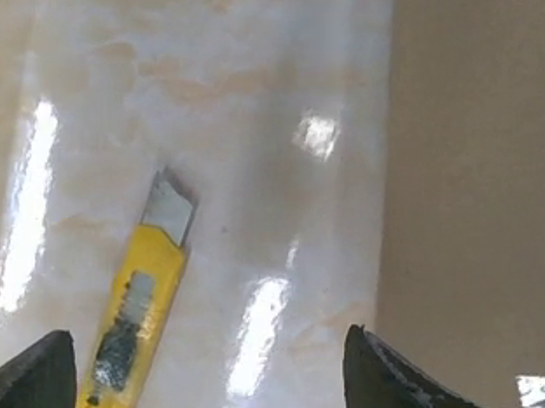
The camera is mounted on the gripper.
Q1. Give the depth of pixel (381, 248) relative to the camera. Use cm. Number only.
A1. 25.4

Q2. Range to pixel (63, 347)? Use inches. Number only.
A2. 5.3

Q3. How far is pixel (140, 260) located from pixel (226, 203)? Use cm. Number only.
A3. 3.9

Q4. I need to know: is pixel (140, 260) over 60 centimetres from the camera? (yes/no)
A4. no

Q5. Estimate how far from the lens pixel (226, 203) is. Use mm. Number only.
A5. 261

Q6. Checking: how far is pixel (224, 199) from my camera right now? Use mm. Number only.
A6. 260

